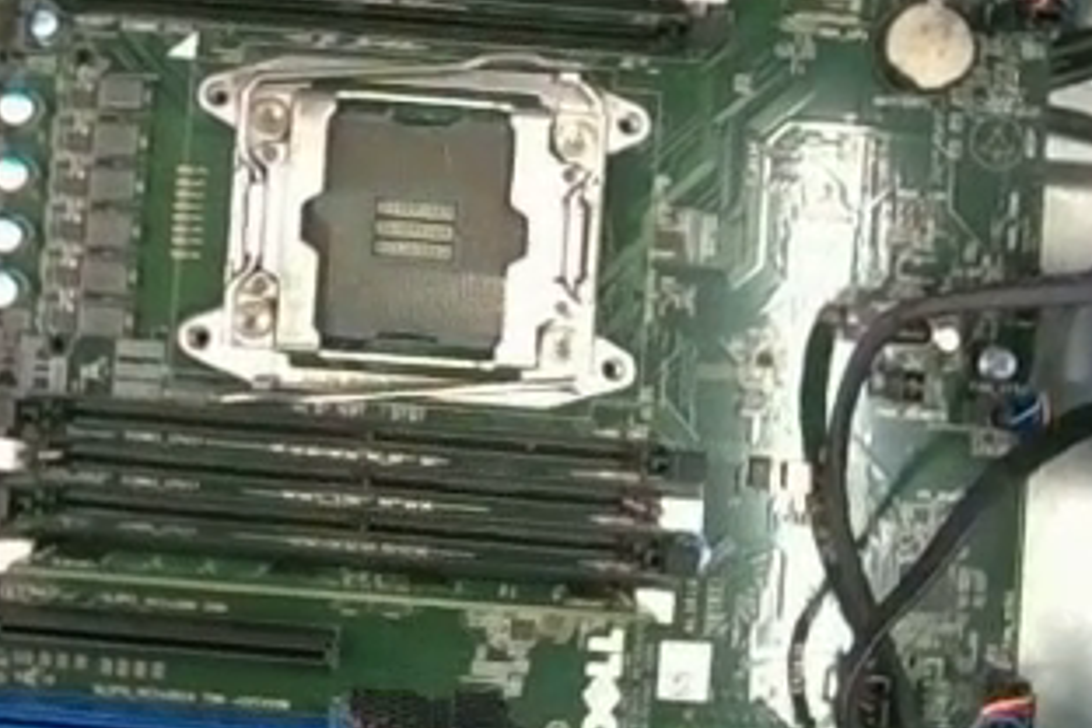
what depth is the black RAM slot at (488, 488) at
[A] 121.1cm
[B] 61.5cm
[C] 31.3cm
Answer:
C
